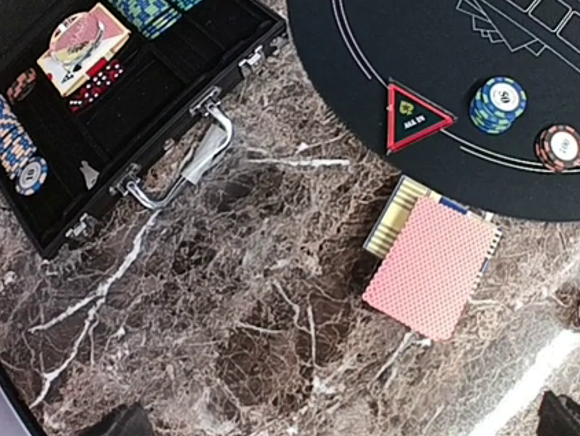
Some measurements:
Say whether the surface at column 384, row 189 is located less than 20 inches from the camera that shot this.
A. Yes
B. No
A
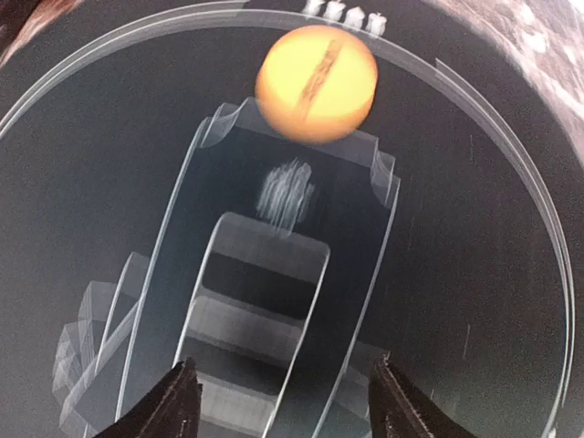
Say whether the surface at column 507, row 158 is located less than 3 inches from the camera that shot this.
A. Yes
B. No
B
